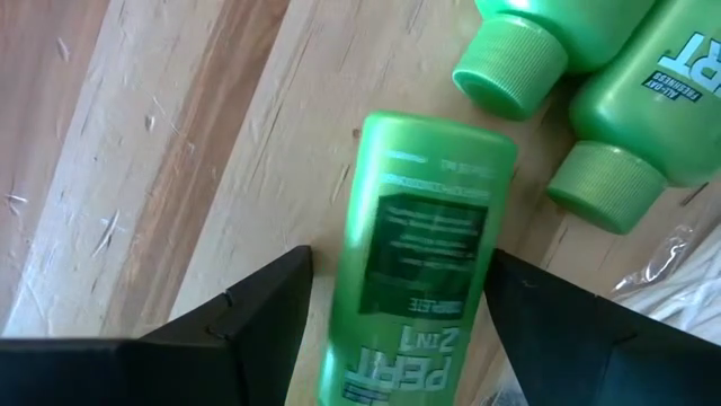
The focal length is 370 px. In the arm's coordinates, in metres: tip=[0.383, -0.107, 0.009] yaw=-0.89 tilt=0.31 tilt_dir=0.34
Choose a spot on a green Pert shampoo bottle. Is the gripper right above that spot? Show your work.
Green Pert shampoo bottle: pixel (434, 169)
Spot straight below the gripper: (396, 269)
Offset right in the image ≈ 0.003 m
Offset up in the image ≈ 0.029 m
Image right, in the arm's axes = (cos(yaw), sin(yaw)) = (cos(-0.89), sin(-0.89)) = (0.629, -0.777)
Image up, in the arm's axes = (-sin(yaw), cos(yaw)) = (0.777, 0.629)
Move = offset right × image right + offset up × image up = 0.003 × (0.629, -0.777) + 0.029 × (0.777, 0.629) = (0.024, 0.016) m
Goal = tip + move = (0.383, -0.107) + (0.024, 0.016) = (0.407, -0.091) m
Distance to move = √(0.024² + 0.016²) = 0.029 m
Lined up (within 0.02 m)? 0.029 ≥ 0.02, so no
